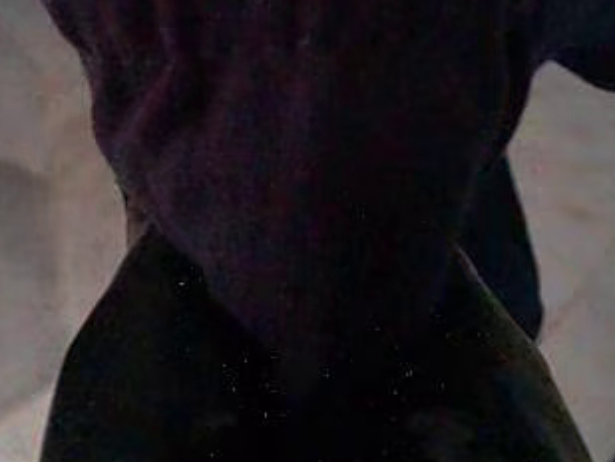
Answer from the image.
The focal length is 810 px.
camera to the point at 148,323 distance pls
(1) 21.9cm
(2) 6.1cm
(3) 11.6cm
2
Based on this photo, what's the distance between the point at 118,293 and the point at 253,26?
2.4cm
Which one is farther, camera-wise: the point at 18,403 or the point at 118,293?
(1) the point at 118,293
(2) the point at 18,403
2
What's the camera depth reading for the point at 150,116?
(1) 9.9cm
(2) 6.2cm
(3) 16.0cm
2
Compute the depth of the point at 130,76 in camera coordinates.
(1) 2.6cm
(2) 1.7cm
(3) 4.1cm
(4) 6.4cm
4
